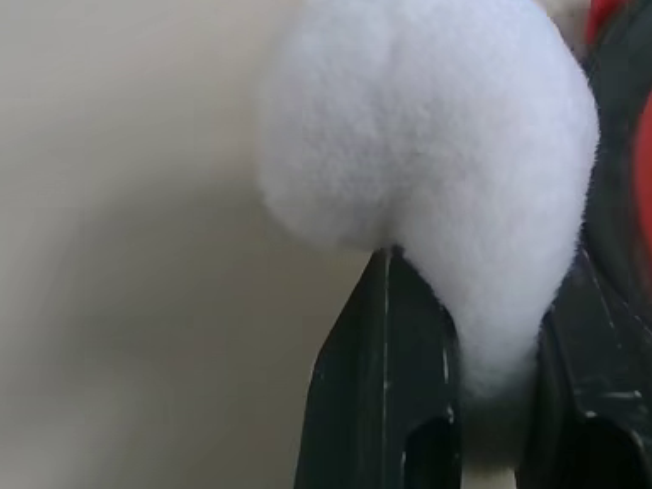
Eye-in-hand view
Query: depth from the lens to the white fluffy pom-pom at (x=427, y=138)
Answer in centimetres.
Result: 6.8 cm or so.
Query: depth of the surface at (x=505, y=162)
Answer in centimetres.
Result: 6.4 cm or so.
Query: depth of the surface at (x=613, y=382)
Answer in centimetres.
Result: 6.1 cm or so.
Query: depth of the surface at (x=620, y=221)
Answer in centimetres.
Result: 11.8 cm or so.
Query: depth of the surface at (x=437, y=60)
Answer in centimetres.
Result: 6.6 cm or so.
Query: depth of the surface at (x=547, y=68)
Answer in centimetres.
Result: 6.5 cm or so.
